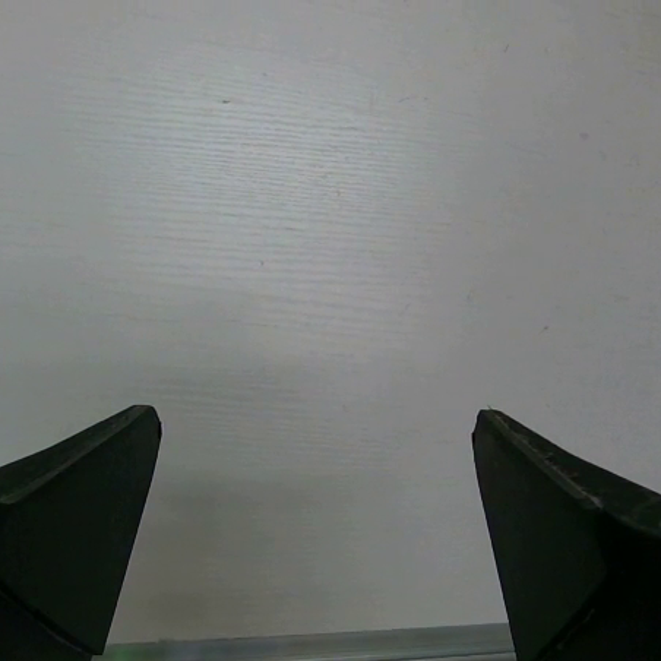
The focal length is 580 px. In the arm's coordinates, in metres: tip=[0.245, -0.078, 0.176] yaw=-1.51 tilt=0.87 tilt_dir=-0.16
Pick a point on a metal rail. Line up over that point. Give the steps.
Metal rail: pixel (301, 655)
Going straight down, the gripper lands at: (250, 374)
Error right in the picture: about 0.029 m
Error up in the picture: about -0.168 m
Picture right, in the arm's axes = (cos(yaw), sin(yaw)) = (cos(-1.51), sin(-1.51)) = (0.061, -0.998)
Picture up, in the arm's axes = (-sin(yaw), cos(yaw)) = (0.998, 0.061)
Move = error right * picture right + error up * picture up = 0.029 * (0.061, -0.998) + (-0.168) * (0.998, 0.061) = (-0.166, -0.039) m
Goal = tip + move = (0.245, -0.078) + (-0.166, -0.039) = (0.079, -0.117) m
Length of the move = sqrt((-0.166)^2 + (-0.039)^2) = 0.171 m
Already lined up (within 0.02 m)? 0.171 >= 0.02, so no
